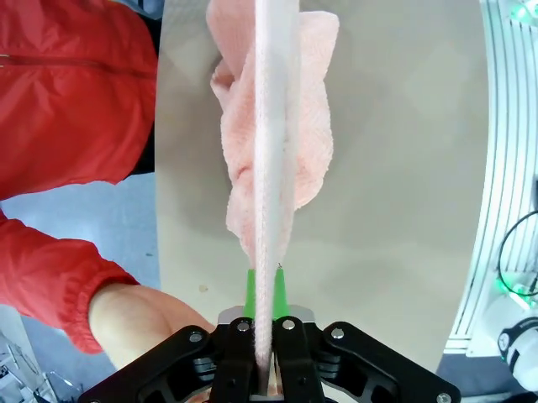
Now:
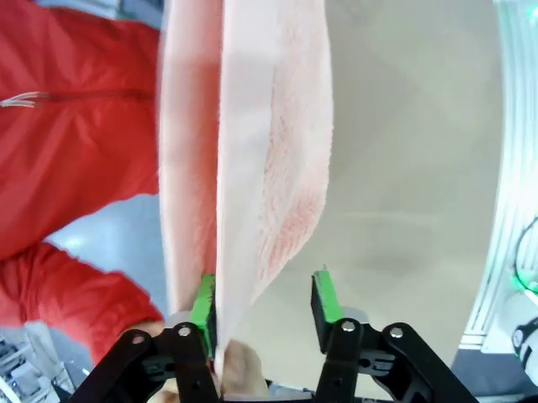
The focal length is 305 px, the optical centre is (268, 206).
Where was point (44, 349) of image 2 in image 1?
[26, 360]
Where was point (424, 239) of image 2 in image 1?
[405, 244]
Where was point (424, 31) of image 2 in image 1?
[403, 30]
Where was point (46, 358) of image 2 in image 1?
[28, 368]
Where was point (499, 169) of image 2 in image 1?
[482, 170]
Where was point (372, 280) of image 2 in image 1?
[352, 288]
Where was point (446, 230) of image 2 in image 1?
[428, 234]
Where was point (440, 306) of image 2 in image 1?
[422, 312]
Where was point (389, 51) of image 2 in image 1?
[367, 51]
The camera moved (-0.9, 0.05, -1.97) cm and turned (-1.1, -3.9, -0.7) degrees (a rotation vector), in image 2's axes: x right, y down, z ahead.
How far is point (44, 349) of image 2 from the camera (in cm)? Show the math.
In image 1: (26, 360)
Lens distortion: too large to triangulate
Estimated depth ≈ 285.6 cm
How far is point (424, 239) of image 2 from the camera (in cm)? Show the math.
In image 1: (405, 244)
Lens distortion: too large to triangulate
Estimated depth ≈ 48.1 cm
